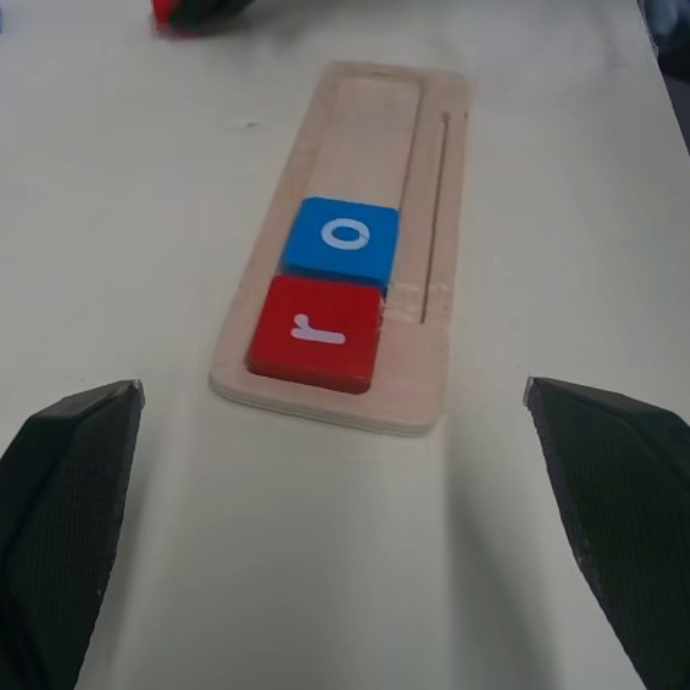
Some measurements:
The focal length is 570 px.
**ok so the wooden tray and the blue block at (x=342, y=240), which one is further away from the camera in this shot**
the wooden tray

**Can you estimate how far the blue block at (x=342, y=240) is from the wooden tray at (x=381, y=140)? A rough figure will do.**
0.06 m

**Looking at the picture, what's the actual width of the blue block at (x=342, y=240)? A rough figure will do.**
0.03 m

